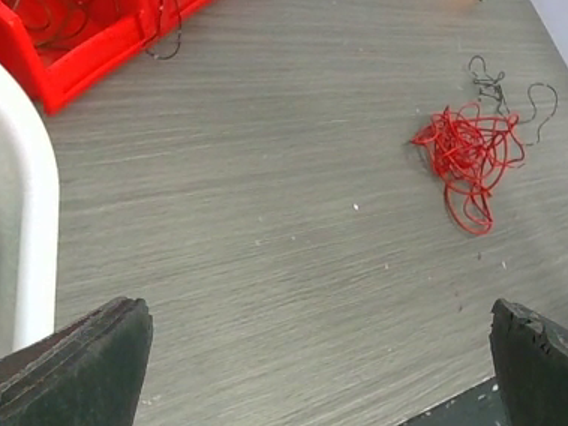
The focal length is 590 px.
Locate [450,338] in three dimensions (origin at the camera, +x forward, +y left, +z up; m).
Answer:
(0.522, -0.152, -0.114)

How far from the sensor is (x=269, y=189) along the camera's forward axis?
50.4cm

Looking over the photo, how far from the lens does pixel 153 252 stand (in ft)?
1.414

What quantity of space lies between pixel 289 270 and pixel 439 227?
186mm

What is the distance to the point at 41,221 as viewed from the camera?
0.258 metres

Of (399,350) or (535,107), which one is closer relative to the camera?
(399,350)

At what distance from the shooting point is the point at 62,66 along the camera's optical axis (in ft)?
1.363

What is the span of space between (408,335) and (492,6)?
22.07 inches

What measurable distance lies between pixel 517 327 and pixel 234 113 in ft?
1.396

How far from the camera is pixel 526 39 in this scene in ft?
2.779

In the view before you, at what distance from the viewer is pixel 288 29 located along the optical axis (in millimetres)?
608

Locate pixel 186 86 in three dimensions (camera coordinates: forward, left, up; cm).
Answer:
(51.4, 8.2, 10.7)

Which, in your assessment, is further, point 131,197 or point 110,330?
point 131,197

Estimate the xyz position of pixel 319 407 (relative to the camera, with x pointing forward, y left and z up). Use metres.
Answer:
(0.433, -0.027, -0.145)

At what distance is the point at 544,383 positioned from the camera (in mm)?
109

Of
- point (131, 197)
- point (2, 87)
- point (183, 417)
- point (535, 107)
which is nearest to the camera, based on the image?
point (2, 87)

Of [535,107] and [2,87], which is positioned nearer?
[2,87]

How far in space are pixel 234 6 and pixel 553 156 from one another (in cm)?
44.4

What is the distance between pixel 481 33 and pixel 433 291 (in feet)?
1.399

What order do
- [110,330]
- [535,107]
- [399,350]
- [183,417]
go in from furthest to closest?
[535,107], [399,350], [183,417], [110,330]

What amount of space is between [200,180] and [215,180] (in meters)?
0.013

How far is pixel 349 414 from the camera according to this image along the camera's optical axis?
44.1 centimetres

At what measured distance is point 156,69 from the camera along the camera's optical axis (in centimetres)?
50.8
